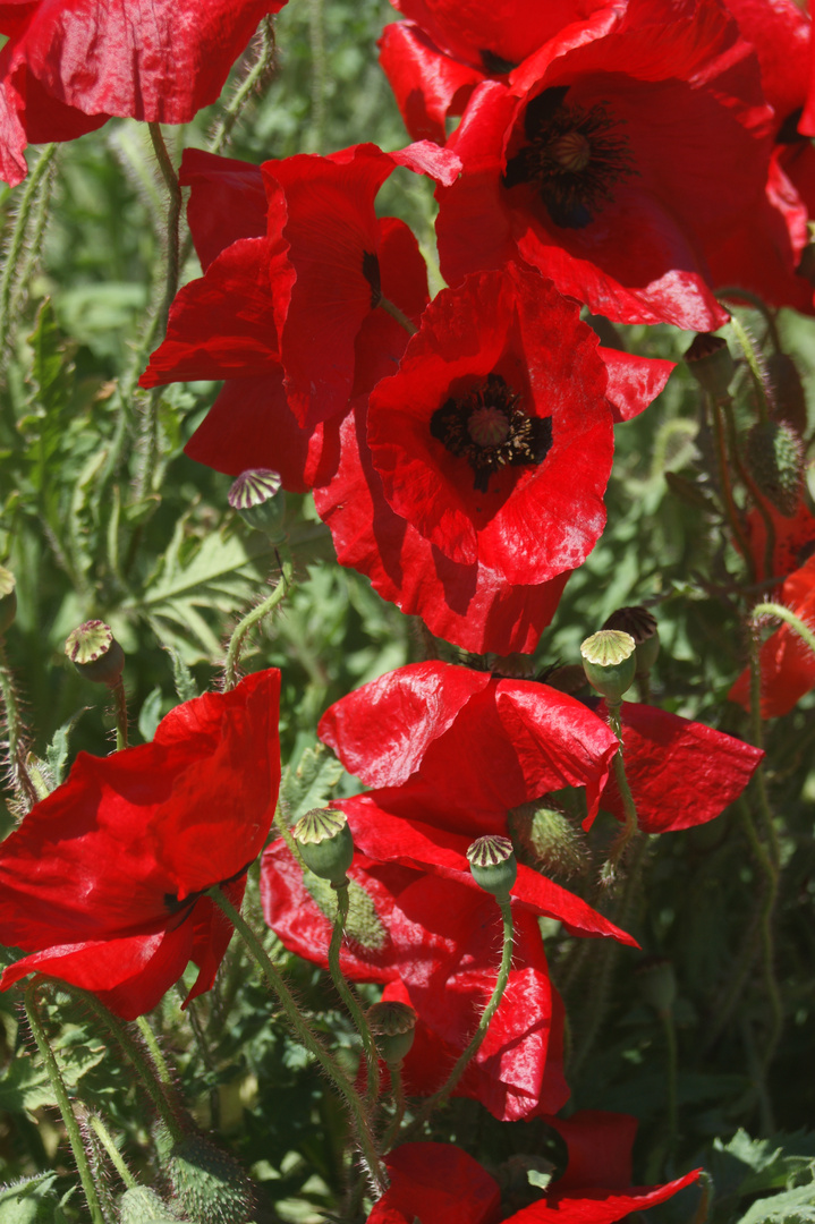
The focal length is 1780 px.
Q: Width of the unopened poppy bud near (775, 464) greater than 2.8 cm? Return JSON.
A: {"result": false}
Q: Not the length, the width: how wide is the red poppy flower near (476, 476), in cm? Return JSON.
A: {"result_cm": 7.3}
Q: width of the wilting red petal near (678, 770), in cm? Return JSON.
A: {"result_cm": 3.0}
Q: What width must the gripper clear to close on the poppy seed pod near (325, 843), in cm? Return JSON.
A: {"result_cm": 1.0}
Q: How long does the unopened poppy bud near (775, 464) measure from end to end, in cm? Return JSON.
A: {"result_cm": 2.3}
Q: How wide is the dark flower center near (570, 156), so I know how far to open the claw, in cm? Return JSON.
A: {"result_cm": 2.9}
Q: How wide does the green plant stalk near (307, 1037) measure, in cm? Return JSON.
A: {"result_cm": 0.3}
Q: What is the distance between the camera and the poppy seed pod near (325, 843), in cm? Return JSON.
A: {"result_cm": 32.8}
